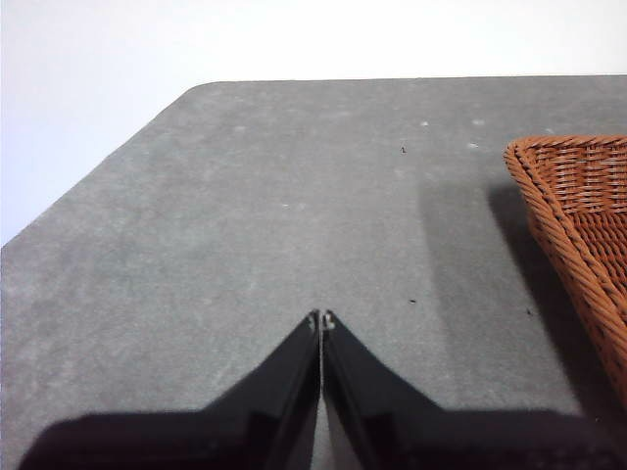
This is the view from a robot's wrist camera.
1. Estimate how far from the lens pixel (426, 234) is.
36.3cm
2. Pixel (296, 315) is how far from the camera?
29.4cm
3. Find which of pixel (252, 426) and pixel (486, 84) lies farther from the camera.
pixel (486, 84)
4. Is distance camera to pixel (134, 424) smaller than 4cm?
no
